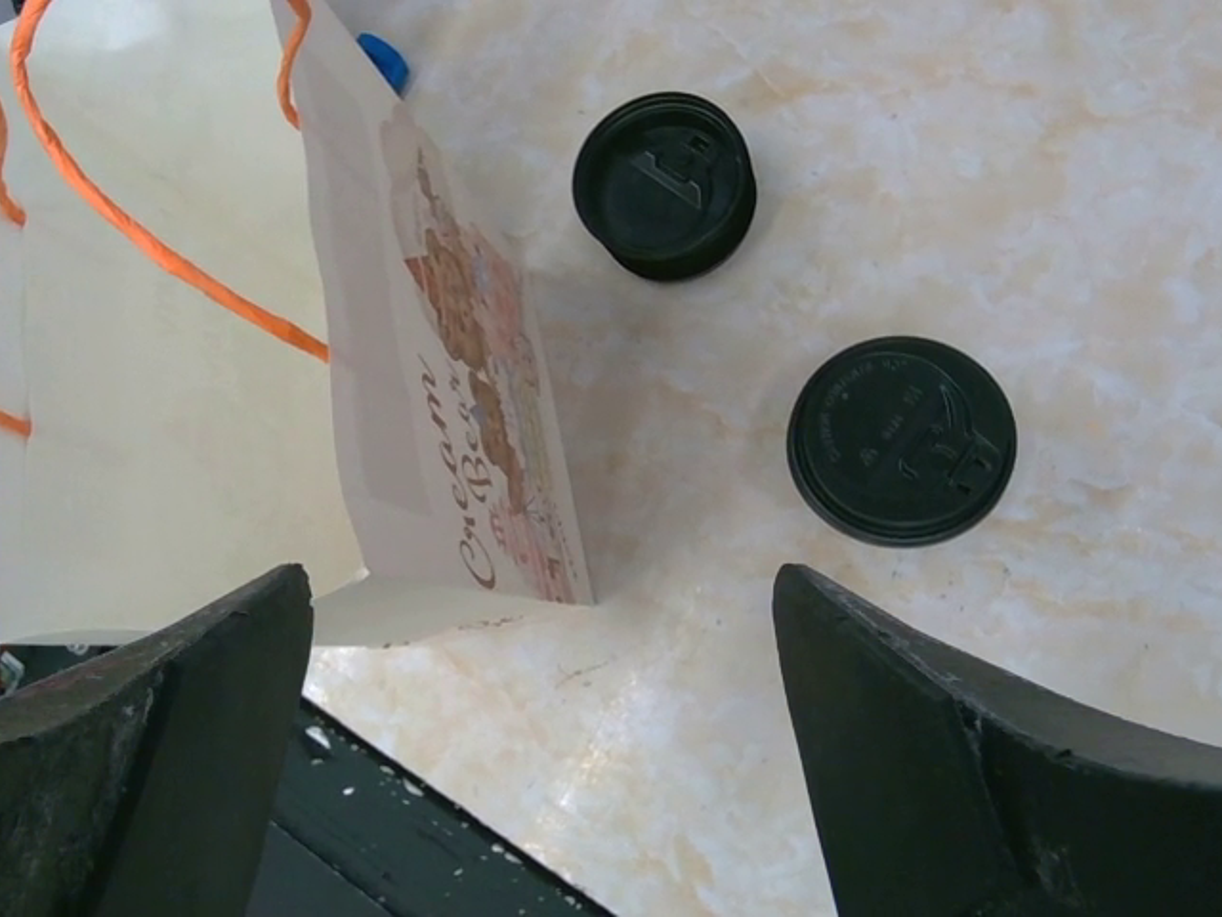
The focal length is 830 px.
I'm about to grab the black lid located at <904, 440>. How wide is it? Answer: Width-wise, the black lid located at <904, 440> comes in at 0.086 m.
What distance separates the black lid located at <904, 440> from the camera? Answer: From the lens, the black lid located at <904, 440> is about 0.336 m away.
